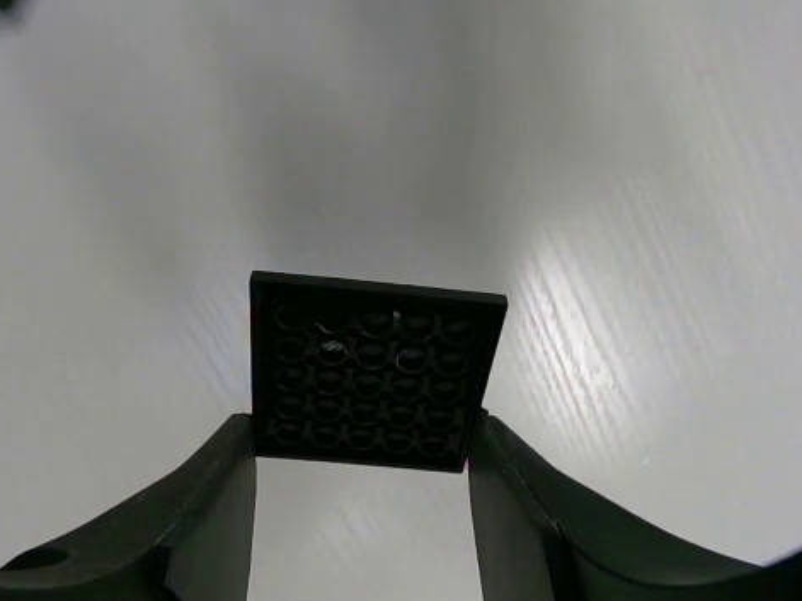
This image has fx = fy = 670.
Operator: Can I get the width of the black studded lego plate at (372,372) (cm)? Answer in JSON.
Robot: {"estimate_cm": 4.7}
